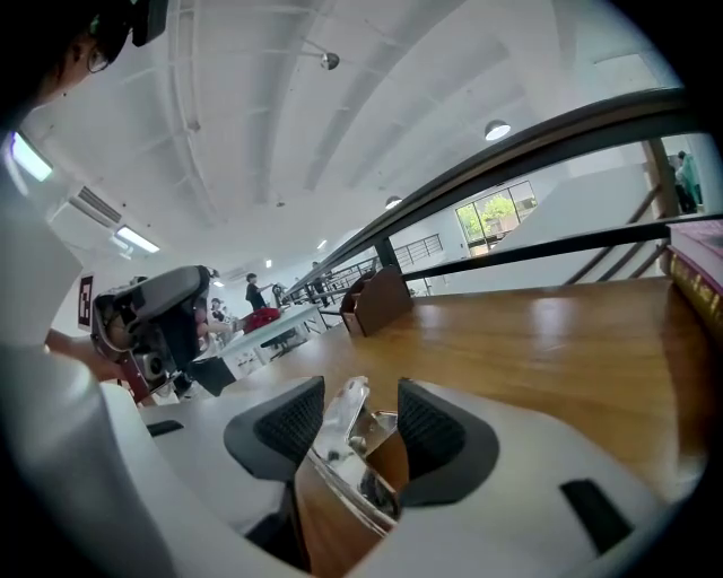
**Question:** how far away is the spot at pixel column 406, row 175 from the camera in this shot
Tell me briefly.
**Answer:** Roughly 498 centimetres.

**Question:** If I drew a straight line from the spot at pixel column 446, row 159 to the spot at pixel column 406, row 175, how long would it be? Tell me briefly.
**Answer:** Looks like 148 centimetres.

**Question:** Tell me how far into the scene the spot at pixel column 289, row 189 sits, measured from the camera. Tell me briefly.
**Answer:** 378 centimetres, roughly.

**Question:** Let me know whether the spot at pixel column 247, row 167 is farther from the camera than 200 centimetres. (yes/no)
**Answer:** yes

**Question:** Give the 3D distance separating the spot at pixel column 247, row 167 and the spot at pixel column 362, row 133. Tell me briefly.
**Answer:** Somewhere around 241 centimetres.

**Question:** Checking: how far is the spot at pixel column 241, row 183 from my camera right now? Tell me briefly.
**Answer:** It's 266 centimetres away.

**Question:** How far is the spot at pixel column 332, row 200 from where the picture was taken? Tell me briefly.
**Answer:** Around 463 centimetres.

